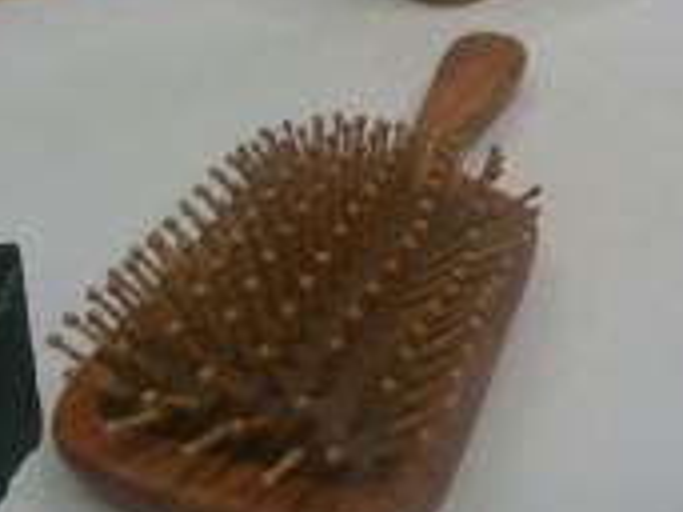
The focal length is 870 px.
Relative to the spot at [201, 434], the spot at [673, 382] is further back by 34 mm.
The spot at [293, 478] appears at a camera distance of 160 mm.
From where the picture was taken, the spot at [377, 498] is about 159 mm away.
